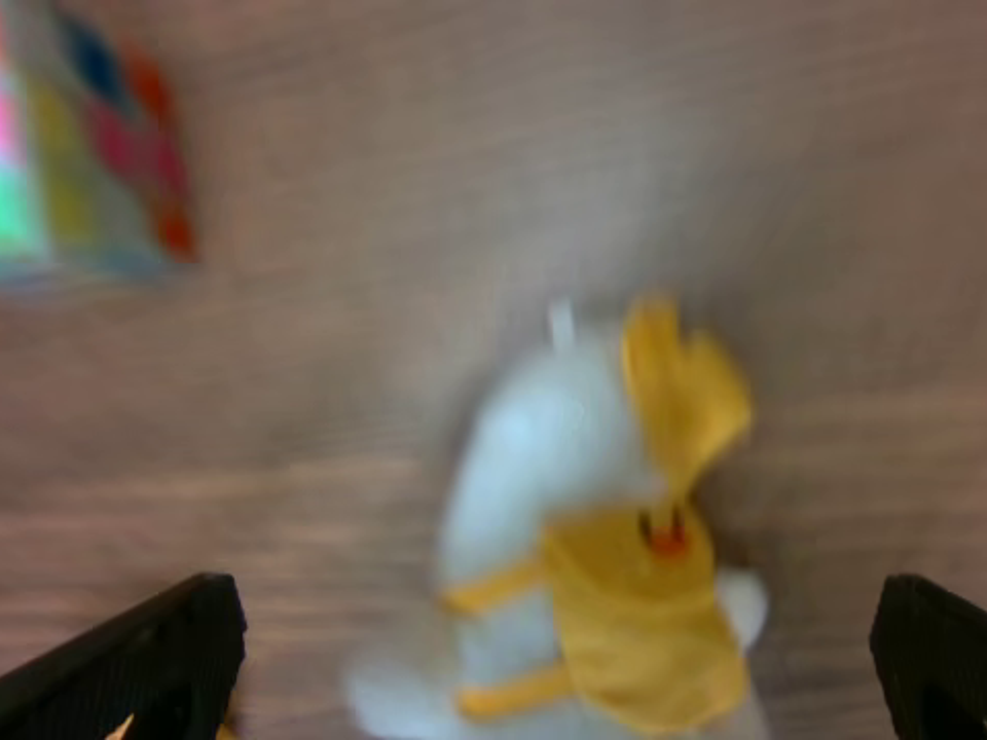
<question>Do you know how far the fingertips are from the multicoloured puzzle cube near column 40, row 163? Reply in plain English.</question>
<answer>Straight-line range from the fingertips to the multicoloured puzzle cube near column 40, row 163: 0.133 m.</answer>
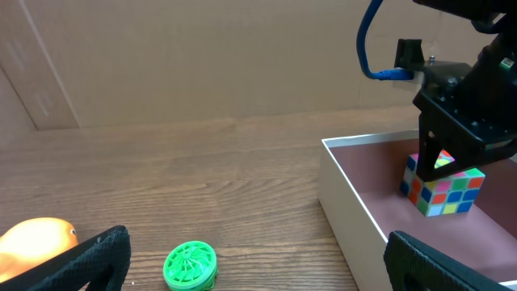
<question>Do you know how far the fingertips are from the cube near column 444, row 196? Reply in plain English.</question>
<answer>Straight-line range from the fingertips to the cube near column 444, row 196: 0.296 m.</answer>
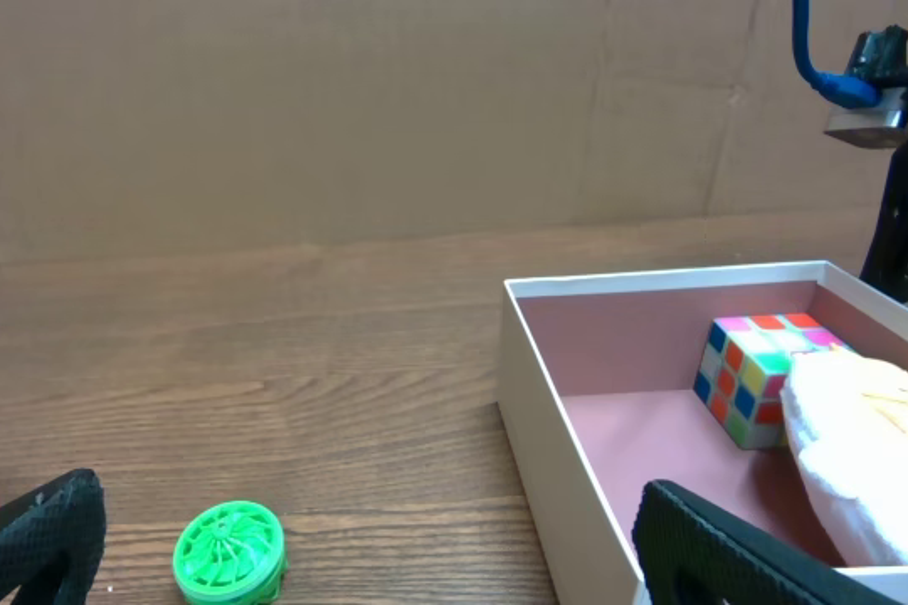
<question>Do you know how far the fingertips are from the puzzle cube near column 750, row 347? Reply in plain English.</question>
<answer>Straight-line range from the fingertips to the puzzle cube near column 750, row 347: 0.298 m.</answer>
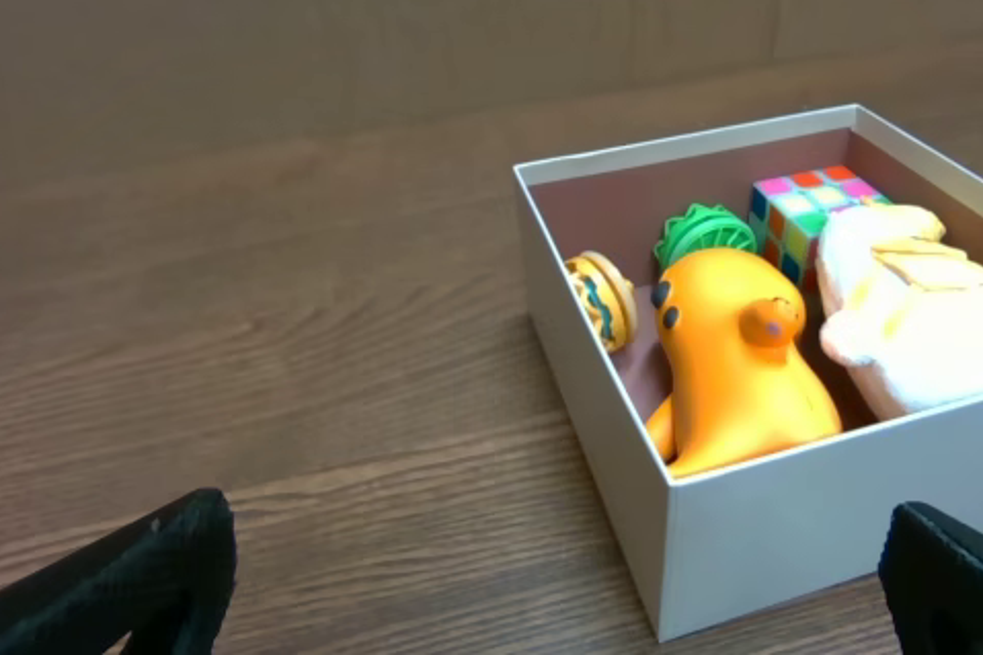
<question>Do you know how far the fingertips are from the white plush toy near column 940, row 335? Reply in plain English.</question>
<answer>Straight-line range from the fingertips to the white plush toy near column 940, row 335: 0.201 m.</answer>
